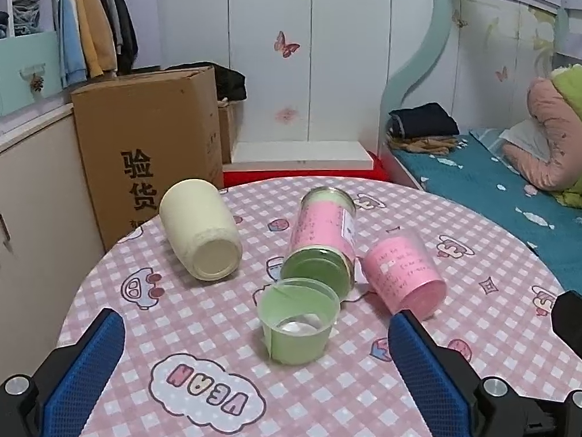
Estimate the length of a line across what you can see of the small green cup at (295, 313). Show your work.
Actual span ≈ 7.5 cm
Edges: (277, 362), (309, 279)
Span in the image = √((309 − 277)² + (362 − 279)²) = 89 px
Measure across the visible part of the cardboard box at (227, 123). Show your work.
Actual span ≈ 26.5 cm
Edges: (227, 102), (229, 163)
Span in the image = √((229 − 227)² + (163 − 102)²) = 61 px
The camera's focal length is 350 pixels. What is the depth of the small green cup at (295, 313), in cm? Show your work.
Depth = focal length × actual span ÷ span in the image = 350 × 7.5 ÷ 89 = 29.5 cm
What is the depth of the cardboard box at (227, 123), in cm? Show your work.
Depth = focal length × actual span ÷ span in the image = 350 × 26.5 ÷ 61 = 152.0 cm
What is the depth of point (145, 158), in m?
1.109
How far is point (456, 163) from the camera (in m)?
1.378
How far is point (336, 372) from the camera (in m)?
0.259
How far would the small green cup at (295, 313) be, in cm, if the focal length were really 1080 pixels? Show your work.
Depth = focal length × actual span ÷ span in the image = 1080 × 7.5 ÷ 89 = 91.0 cm
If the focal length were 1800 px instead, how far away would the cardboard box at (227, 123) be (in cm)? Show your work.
Depth = focal length × actual span ÷ span in the image = 1800 × 26.5 ÷ 61 = 782.0 cm
